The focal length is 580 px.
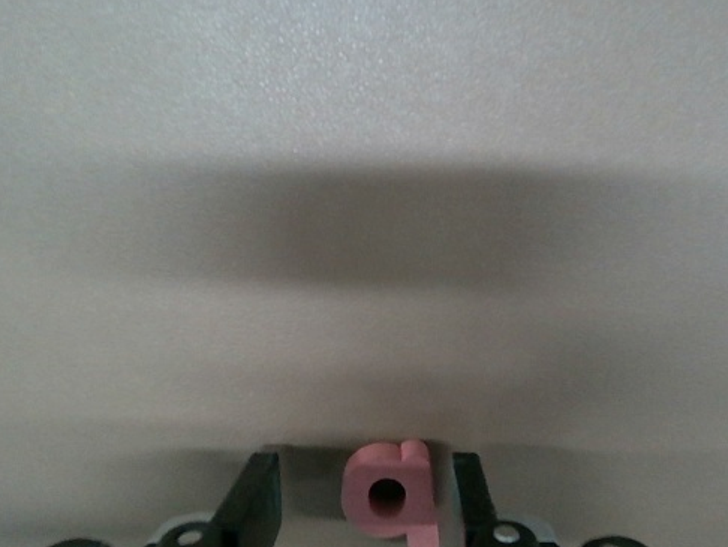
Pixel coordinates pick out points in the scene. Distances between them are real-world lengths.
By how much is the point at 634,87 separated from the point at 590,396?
80mm

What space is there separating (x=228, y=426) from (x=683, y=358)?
123 mm

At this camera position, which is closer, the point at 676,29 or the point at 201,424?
the point at 676,29

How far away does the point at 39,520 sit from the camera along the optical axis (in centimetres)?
16.6

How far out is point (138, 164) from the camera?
0.142 m

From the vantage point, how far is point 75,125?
0.459 feet

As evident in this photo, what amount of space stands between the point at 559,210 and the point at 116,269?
0.111 meters

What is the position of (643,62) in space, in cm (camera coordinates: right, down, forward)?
(6.6, -5.0, 13.2)

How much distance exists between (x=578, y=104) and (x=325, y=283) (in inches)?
2.98

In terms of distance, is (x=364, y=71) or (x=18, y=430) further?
(x=18, y=430)

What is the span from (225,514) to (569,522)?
9.6 centimetres

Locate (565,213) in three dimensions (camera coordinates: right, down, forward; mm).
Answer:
(50, -15, 141)

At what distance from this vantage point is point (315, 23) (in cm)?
13.3

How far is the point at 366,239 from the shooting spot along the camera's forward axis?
0.144 m

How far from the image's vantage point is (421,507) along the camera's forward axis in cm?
15.0

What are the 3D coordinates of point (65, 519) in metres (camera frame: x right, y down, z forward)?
(-0.082, 0.068, 0.165)

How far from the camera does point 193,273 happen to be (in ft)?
0.484

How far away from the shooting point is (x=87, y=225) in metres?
0.146

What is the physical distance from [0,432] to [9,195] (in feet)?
0.209

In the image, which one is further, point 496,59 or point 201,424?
point 201,424

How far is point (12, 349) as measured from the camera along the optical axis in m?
0.154
